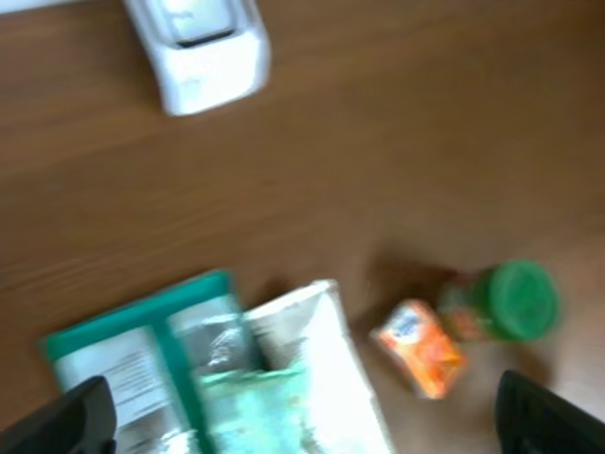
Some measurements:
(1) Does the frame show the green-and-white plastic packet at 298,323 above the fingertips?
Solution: Yes.
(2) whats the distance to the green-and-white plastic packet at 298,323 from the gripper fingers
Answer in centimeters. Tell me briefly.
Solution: It measures 26.0 cm.
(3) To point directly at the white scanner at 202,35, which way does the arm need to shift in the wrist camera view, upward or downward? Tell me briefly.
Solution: Go up.
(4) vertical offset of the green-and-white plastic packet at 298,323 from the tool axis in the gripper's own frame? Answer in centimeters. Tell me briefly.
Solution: Move the gripper 14.2 cm down.
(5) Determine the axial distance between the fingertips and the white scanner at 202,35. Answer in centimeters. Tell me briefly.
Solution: 32.5 cm.
